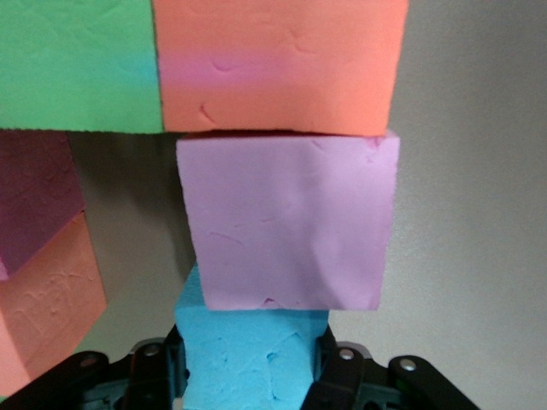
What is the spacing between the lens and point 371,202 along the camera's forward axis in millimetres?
85

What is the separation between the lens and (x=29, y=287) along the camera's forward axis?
0.438 feet

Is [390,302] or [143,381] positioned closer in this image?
[143,381]

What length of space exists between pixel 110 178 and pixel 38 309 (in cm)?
6.4

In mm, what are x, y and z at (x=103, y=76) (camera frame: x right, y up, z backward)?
(-42, 32, -80)

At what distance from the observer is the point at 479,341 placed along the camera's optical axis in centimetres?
19.2

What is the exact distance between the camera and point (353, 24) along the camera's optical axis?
72 millimetres

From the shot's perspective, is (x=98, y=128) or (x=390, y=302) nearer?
(x=98, y=128)

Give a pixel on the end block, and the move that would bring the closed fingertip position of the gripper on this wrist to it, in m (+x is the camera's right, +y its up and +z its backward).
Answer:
(253, 355), offset (0.002, 0.009, 0.044)

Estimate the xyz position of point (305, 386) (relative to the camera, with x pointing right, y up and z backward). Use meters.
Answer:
(0.011, -0.067, -0.124)

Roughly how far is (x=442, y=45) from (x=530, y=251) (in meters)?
0.113

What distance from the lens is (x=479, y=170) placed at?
0.151m

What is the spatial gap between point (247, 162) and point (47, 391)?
0.085m

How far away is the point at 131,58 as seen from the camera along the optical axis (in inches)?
3.06

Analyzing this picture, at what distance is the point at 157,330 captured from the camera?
19.8 cm

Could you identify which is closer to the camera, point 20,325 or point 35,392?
point 35,392

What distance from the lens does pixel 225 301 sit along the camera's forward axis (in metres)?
0.102

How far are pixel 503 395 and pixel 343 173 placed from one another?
220 millimetres
